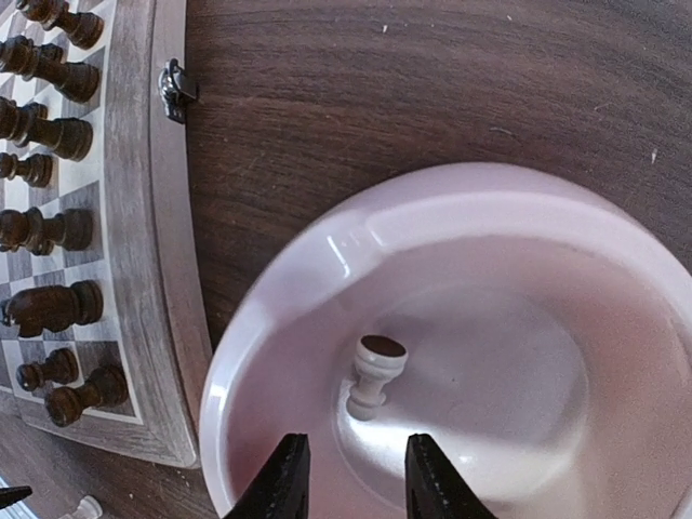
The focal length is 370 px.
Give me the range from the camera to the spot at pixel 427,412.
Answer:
Estimated at 0.113 m.
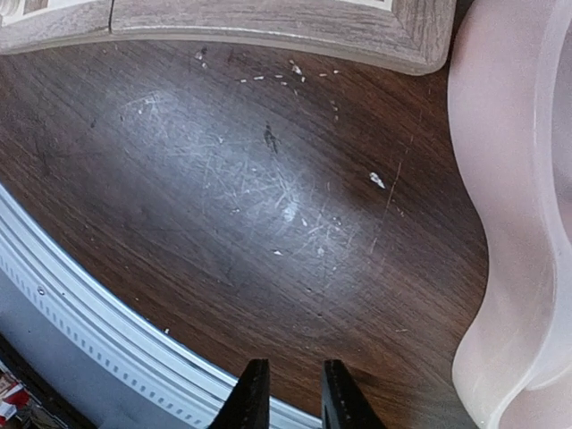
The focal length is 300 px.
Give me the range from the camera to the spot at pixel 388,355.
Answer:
Estimated at 0.175 m.
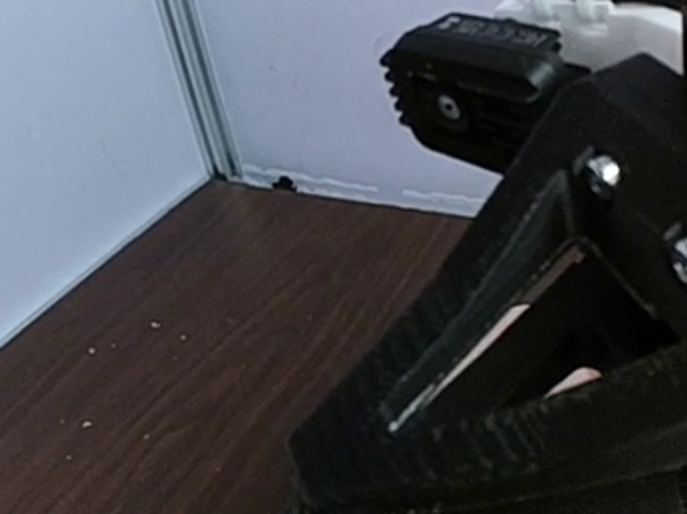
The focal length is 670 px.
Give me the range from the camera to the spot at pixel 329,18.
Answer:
Estimated at 0.620 m.
